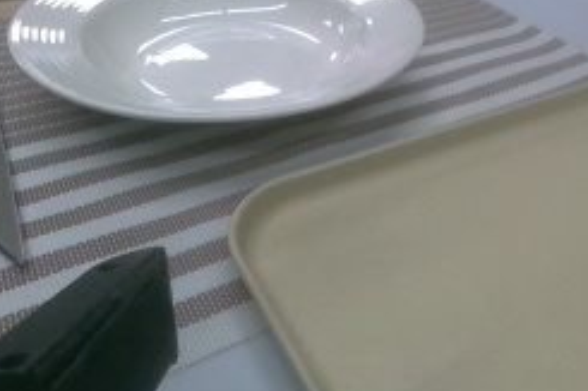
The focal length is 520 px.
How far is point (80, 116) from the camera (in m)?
0.26
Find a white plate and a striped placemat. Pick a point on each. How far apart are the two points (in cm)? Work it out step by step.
White plate: pixel (205, 34), depth ~ 32.1 cm
Striped placemat: pixel (128, 183), depth ~ 22.6 cm
Offset in the image plane ~ 10.2 cm
Depth offset = 32.1 - 22.6 = 9.5 cm
Straight-line distance = sqrt(offset in the image plane**2 + depth offset**2) = sqrt(10.2**2 + 9.5**2) = 13.9 cm
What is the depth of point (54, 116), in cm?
26.0
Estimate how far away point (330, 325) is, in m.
0.18
